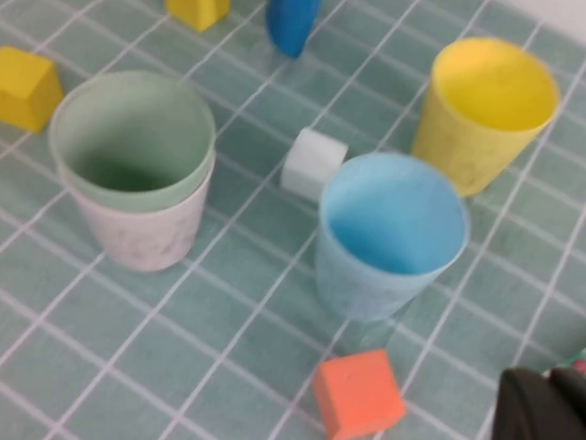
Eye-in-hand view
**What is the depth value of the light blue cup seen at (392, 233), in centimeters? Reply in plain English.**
From the viewpoint of this photo, the light blue cup seen at (392, 233) is 41.3 centimetres away.

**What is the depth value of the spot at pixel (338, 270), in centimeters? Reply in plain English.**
From the viewpoint of this photo, the spot at pixel (338, 270) is 35.7 centimetres away.

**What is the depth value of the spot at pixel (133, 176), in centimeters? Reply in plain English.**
From the viewpoint of this photo, the spot at pixel (133, 176) is 39.3 centimetres away.

